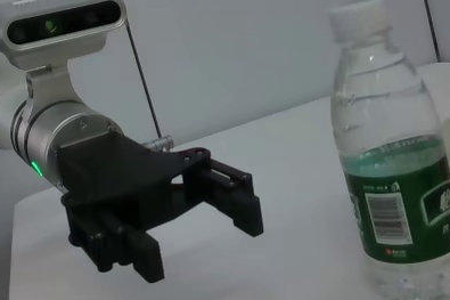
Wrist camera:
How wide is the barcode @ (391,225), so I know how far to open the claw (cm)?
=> around 2.0 cm
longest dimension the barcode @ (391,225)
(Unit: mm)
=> around 30 mm
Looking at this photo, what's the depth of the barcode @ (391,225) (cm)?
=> around 39.2 cm
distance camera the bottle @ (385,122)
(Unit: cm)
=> around 38.6 cm
